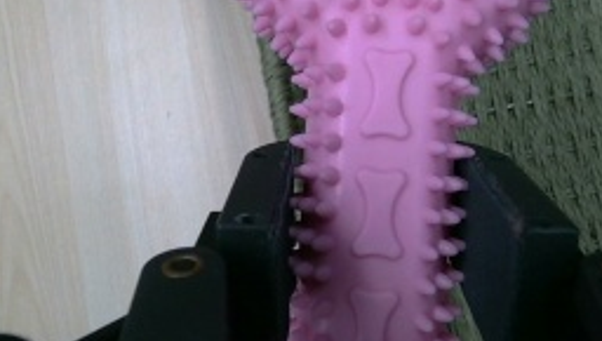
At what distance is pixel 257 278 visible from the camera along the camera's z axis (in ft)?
0.235

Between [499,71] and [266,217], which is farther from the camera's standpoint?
[499,71]

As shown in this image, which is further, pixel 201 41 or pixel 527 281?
pixel 201 41

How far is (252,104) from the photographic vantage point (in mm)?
287

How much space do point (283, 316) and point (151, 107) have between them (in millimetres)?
241

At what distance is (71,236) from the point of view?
29.6 centimetres

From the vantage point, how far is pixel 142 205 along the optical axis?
292 mm

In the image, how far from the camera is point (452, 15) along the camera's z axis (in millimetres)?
78

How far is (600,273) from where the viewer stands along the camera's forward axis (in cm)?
6.4

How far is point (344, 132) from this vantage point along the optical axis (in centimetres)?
8.0

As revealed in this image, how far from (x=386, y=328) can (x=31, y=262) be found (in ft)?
0.906

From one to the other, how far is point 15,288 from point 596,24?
0.352m

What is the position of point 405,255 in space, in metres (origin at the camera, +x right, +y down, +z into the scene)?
(0.016, 0.013, 0.077)

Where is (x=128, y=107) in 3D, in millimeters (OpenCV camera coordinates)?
(-99, -37, 296)

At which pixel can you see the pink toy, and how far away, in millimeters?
[386,97], 78 millimeters

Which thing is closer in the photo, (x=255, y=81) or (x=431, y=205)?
(x=431, y=205)

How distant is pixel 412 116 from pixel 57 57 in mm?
282

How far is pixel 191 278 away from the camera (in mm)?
65
